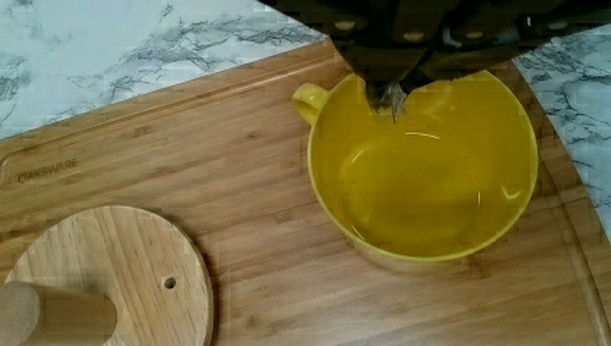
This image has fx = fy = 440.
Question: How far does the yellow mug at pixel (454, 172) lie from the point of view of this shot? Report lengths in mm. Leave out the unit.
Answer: 277

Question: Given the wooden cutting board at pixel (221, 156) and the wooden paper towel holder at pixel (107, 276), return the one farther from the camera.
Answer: wooden cutting board

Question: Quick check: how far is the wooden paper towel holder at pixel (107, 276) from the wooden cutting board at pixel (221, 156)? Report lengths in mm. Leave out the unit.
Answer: 106

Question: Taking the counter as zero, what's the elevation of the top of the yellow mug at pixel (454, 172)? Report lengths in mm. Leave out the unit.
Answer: 102

